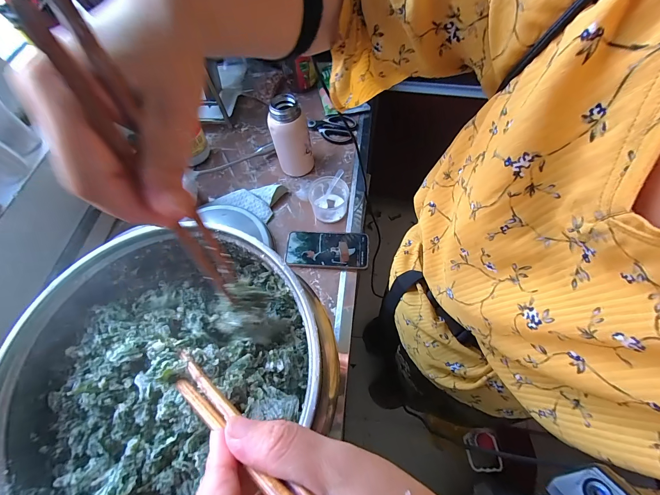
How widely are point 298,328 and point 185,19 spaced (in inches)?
9.83

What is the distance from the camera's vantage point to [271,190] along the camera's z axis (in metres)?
0.638

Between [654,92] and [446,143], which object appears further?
[446,143]

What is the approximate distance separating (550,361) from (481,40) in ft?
0.805

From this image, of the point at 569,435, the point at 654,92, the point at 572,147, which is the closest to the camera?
the point at 654,92

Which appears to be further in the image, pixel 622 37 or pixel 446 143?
pixel 446 143

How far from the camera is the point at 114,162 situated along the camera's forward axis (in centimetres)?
13.0

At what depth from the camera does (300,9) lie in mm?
213

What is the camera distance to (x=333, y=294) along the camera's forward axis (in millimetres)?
552

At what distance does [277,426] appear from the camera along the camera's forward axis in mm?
131

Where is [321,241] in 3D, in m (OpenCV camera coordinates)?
(-0.018, -0.011, 0.588)

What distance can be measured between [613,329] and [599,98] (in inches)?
4.99

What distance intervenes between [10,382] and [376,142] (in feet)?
4.561

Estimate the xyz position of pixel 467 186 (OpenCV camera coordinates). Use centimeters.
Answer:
(11.8, -5.3, 25.1)

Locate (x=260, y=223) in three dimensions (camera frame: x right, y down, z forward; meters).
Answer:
(-0.145, -0.051, 0.609)

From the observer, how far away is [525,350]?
0.772 feet

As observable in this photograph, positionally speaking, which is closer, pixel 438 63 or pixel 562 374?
pixel 562 374

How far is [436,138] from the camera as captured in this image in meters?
1.392

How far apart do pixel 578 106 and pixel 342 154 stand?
22.90 inches

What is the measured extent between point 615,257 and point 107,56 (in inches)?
10.50

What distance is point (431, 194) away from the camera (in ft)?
1.051

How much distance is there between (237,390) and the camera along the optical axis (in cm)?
24.3

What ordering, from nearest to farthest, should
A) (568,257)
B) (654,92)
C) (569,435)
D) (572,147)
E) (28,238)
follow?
(654,92) < (572,147) < (568,257) < (569,435) < (28,238)
